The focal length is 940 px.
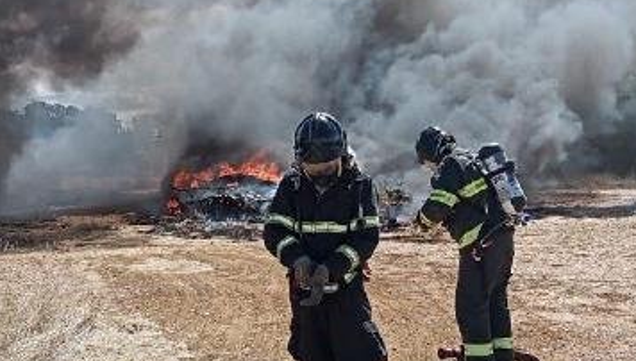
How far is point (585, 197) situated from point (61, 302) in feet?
42.9

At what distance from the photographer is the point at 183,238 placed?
14747mm

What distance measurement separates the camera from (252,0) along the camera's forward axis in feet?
84.0

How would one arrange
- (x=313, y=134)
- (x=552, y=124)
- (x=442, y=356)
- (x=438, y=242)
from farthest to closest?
(x=552, y=124)
(x=438, y=242)
(x=442, y=356)
(x=313, y=134)

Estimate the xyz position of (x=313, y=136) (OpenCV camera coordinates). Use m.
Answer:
(-0.02, -0.20, 4.41)

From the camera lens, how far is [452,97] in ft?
73.6

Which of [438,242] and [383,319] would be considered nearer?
[383,319]

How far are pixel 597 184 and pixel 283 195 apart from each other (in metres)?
19.3

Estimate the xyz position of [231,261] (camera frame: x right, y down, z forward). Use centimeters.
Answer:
(-110, 103, 1188)

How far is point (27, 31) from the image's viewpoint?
22.3 meters

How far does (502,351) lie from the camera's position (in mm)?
6482

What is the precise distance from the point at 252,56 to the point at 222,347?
16.8m

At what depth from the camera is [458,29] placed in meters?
24.6

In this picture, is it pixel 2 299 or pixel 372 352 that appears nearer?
pixel 372 352

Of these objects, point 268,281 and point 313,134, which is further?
point 268,281

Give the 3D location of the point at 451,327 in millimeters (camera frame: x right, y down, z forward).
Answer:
(1177, 1302, 8227)

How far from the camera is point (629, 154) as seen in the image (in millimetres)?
26149

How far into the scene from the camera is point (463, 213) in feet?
20.9

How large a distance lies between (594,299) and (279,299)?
314 centimetres

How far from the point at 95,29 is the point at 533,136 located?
11.0m

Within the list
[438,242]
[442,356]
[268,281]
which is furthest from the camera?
[438,242]

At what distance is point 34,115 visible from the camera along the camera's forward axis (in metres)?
32.9

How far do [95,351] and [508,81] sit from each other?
57.0 feet
